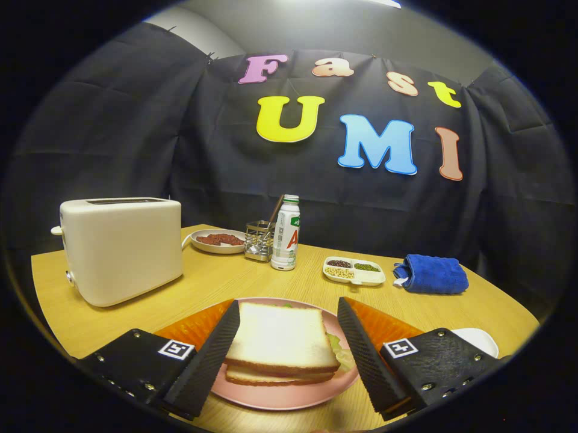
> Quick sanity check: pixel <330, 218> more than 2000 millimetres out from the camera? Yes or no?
No.
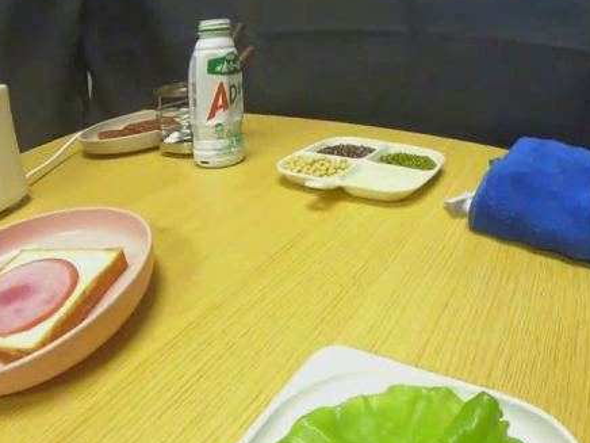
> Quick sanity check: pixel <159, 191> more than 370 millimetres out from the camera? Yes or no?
Yes.
